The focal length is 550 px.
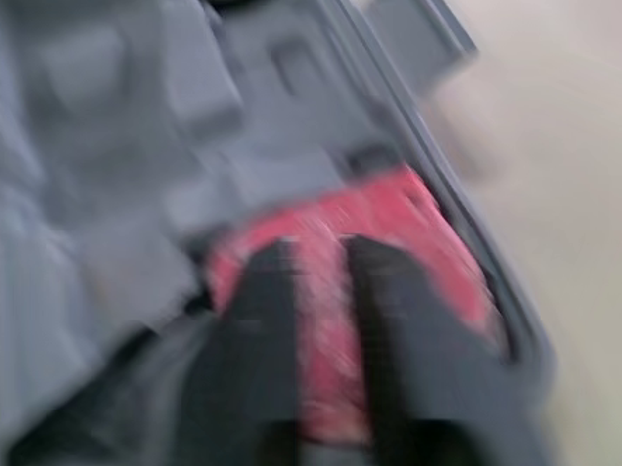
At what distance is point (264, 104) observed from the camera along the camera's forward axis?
16.5 centimetres

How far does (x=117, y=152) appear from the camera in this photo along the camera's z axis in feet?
0.54

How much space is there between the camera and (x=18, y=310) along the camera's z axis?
0.446 feet

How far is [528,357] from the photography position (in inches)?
4.74

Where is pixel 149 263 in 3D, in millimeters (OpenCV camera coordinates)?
(-44, 8, 145)

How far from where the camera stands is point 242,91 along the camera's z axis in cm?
16.7

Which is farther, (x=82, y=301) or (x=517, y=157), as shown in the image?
(x=517, y=157)

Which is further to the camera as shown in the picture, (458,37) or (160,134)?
(160,134)

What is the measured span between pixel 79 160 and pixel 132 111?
0.075 ft

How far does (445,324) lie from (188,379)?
0.113 feet

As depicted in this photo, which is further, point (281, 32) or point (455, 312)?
point (281, 32)

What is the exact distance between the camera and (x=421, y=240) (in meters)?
0.13

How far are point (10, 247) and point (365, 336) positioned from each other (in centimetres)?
11.0

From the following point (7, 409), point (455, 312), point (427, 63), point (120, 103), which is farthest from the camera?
point (120, 103)

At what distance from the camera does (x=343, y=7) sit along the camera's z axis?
0.551 ft

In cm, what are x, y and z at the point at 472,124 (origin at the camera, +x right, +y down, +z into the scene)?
(4.8, -3.3, 16.5)

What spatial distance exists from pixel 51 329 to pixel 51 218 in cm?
3.6

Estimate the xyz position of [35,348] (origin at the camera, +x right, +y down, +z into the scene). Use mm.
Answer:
(-68, 29, 132)

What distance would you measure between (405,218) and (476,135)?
4.7 centimetres

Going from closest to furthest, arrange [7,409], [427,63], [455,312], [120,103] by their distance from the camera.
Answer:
[455,312], [7,409], [427,63], [120,103]

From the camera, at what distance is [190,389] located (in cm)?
6.6

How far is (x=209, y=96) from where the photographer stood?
160mm
